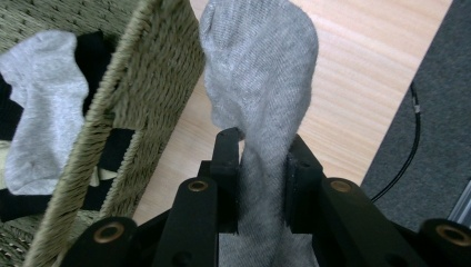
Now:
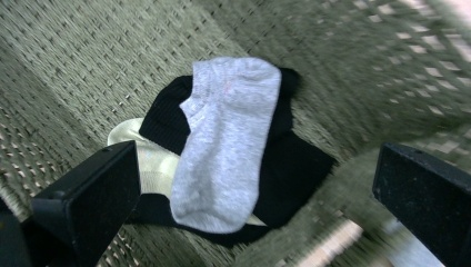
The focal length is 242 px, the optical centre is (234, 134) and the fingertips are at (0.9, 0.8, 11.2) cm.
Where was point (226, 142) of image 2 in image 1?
[56, 114]
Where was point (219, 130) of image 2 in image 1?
[43, 105]
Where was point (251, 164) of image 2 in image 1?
[78, 122]
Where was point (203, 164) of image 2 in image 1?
[33, 137]
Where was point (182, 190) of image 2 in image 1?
[12, 165]
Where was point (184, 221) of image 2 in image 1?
[23, 191]
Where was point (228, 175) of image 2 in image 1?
[63, 140]
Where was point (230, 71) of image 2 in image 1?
[26, 50]
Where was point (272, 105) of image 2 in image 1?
[73, 64]
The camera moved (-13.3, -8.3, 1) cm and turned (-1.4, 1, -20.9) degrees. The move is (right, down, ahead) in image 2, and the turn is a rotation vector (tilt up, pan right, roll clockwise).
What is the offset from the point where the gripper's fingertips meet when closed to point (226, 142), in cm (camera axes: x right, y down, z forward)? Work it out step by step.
Match in image 1: (56, 114)
Lens distortion: small
Without the rotation = (56, 114) rotated by (1.4, -1, 20.9) degrees = (69, 44)
Parallax in x = 69 - 226 = -157 px
Pixels from centre = 69 - 234 = -165 px
Depth = (focal length × move right - pixels from centre × move ahead) / parallax = (242 × (-13.3) - (-165) × 1) / (-157) = (-3218.6 - (-165)) / (-157) = -3053.6 / (-157) = 19.4 cm
Right of the camera = (x - centre x) × depth / focal length = (226 - 234) × 19.4 / 242 = -0.6 cm
Down from the camera = (y - centre y) × depth / focal length = (142 - 134) × 19.4 / 242 = 0.6 cm
From the fingertips = (right, down, depth) - fingertips = (-0.6, 0.6, 19.4) - (0.9, 0.8, 11.2) = (-1.5, -0.2, 8.2) cm
Would closing now pinch that exact spot? no
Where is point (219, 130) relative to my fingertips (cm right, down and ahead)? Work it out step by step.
Match in image 1: (43, 105)
Lens distortion: small
Without the rotation = (43, 105) rotated by (1.4, -1, 20.9) degrees = (59, 30)
Parallax in x = 59 - 219 = -160 px
Pixels from centre = 59 - 234 = -175 px
Depth = (focal length × move right - pixels from centre × move ahead) / parallax = (242 × (-13.3) - (-175) × 1) / (-160) = (-3218.6 - (-175)) / (-160) = -3043.6 / (-160) = 19.0 cm
Right of the camera = (x - centre x) × depth / focal length = (219 - 234) × 19.0 / 242 = -1.2 cm
Down from the camera = (y - centre y) × depth / focal length = (130 - 134) × 19.0 / 242 = -0.3 cm
From the fingertips = (right, down, depth) - fingertips = (-1.2, -0.3, 19.0) - (0.9, 0.8, 11.2) = (-2.1, -1.1, 7.8) cm
Would closing now pinch that exact spot? no
